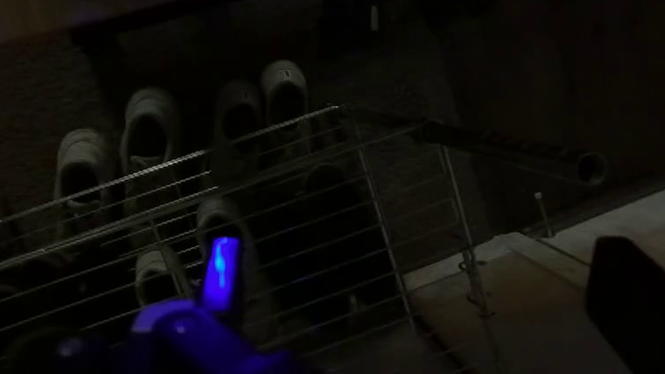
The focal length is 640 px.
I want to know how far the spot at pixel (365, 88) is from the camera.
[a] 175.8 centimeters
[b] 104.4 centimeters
b
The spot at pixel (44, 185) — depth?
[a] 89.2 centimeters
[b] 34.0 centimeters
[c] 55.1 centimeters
a
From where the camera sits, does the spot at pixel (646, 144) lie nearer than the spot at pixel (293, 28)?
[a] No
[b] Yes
a
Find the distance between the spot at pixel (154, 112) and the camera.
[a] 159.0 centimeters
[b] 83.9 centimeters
b
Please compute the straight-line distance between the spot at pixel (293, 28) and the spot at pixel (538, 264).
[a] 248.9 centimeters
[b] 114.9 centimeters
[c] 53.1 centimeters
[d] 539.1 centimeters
c
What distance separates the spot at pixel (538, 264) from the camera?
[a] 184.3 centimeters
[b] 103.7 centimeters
b
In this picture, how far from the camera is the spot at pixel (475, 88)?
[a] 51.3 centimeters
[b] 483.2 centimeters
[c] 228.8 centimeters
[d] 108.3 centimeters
d
